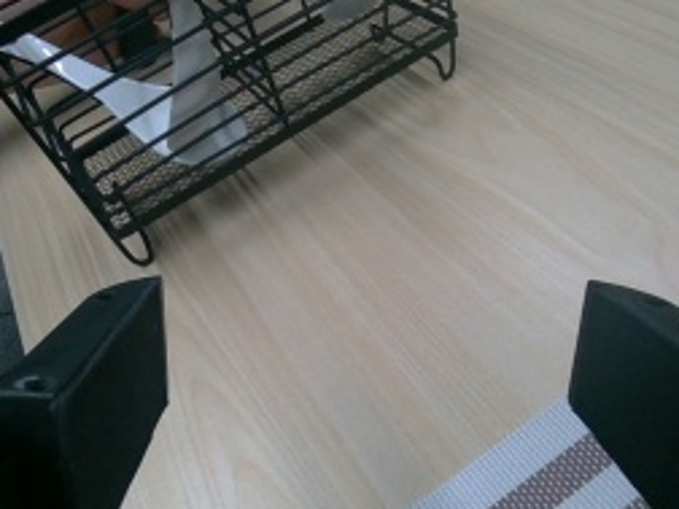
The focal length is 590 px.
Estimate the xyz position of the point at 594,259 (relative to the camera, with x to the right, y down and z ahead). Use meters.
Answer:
(0.099, 0.002, 0.234)

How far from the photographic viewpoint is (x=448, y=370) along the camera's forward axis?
21.8 cm

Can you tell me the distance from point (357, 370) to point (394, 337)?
20 mm

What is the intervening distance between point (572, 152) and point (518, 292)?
0.268ft

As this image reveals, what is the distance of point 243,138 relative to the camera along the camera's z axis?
0.897 ft

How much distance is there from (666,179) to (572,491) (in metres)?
0.14

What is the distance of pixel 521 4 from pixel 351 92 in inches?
5.60

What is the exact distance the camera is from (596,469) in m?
0.19

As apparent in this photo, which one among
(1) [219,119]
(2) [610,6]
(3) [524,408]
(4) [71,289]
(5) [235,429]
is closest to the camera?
(3) [524,408]

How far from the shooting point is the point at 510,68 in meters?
0.32

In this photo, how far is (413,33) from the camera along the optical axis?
0.36 m

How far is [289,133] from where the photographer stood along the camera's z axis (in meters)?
0.28

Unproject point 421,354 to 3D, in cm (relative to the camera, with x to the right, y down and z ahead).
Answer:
(3.1, 3.8, 22.5)

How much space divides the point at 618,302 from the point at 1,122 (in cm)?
46.4

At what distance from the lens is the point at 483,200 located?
0.27 metres

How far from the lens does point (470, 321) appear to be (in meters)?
0.23

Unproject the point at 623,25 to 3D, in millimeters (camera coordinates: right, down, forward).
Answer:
(151, -122, 321)

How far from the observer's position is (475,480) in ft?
0.63

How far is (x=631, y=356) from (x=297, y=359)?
0.16m

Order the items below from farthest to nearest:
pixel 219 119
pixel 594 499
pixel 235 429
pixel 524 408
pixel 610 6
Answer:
pixel 610 6, pixel 219 119, pixel 235 429, pixel 524 408, pixel 594 499

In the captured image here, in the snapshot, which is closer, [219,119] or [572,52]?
[219,119]

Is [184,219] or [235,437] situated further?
[184,219]

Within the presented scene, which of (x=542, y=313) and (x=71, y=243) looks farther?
(x=71, y=243)
